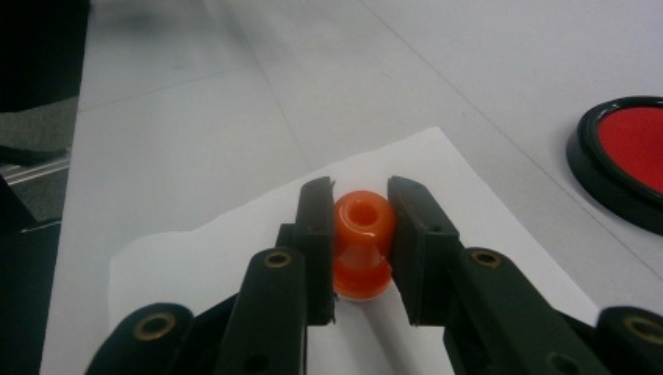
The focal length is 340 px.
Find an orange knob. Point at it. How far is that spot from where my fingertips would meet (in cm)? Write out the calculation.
Where the fingertips would meet: at (357, 207), depth: about 11.2 cm
Orange knob: at (365, 217), depth: about 9.4 cm
Ahead = object depth - fingertip depth = 9.4 - 11.2 = -1.8 cm
Right of the fingertips: about 0.1 cm
Down from the fingertips: about 0.2 cm
Total distance = sqrt(ahead^2 + right^2 + down^2) = sqrt((-1.8)^2 + 0.1^2 + 0.2^2) = 1.8 cm
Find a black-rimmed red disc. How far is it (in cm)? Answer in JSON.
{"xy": [615, 144], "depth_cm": 13.6}
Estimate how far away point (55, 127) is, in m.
1.251
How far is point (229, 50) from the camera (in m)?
0.223
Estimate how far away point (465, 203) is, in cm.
13.8
